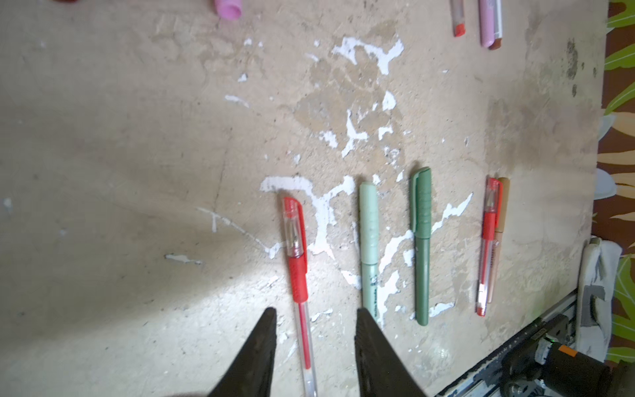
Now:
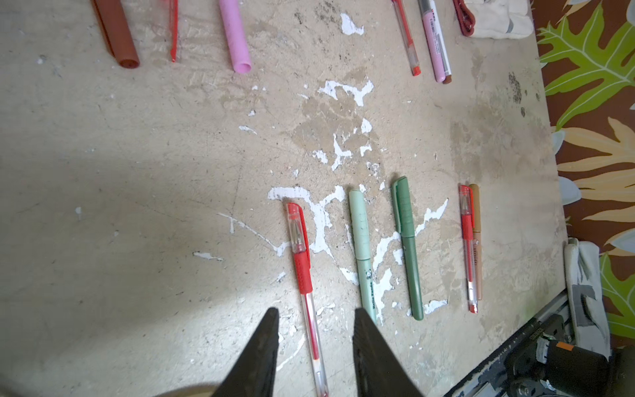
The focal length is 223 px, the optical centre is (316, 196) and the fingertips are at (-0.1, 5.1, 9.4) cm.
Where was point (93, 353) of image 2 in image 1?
[43, 369]
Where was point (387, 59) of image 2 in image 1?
[425, 10]
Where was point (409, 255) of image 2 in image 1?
[422, 258]
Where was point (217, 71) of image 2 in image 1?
[195, 15]
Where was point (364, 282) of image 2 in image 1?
[367, 288]
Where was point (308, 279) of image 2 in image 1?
[304, 286]
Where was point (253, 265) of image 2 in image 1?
[239, 269]
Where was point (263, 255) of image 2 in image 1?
[251, 257]
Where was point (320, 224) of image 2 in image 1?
[322, 222]
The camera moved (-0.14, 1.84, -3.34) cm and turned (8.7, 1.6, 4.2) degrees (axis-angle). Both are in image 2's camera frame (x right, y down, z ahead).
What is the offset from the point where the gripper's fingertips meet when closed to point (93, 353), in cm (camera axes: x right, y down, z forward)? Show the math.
Same point in image 1: (43, 369)
Lens distortion: small
Without the rotation = (43, 369) rotated by (-8.7, -1.6, -4.2) degrees = (-2, 465)
Disparity in y = 465 − 353 = 112 px
Pixels from centre = 465 − 196 = 269 px
Depth = (focal length × move down − pixels from centre × move ahead) / disparity = (223 × 1.84 − 269 × (-3.34)) / 112 = (410.32 − (-898.46)) / 112 = 1308.78 / 112 = 11.7 cm
Right of the camera ≈ -11.7 cm
Down from the camera ≈ 7.7 cm
Offset = (right, down, depth) − fingertips = (-11.7, 7.7, 11.7) − (-0.1, 5.1, 9.4) = (-11.6, 2.6, 2.3) cm
Between the fingers? no
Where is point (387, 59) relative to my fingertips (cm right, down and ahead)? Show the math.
Same point in image 1: (425, 10)
Lens distortion: small
Without the rotation = (425, 10) rotated by (-8.7, -1.6, -4.2) degrees = (395, 57)
Disparity in x = 395 − 387 = 8 px, too small to triangulate
Estimated depth ≈ 24.9 cm
Right of the camera ≈ 8.0 cm
Down from the camera ≈ -14.4 cm
Offset = (right, down, depth) − fingertips = (8.0, -14.4, 24.9) − (-0.1, 5.1, 9.4) = (8.1, -19.5, 15.5) cm
Between the fingers? no
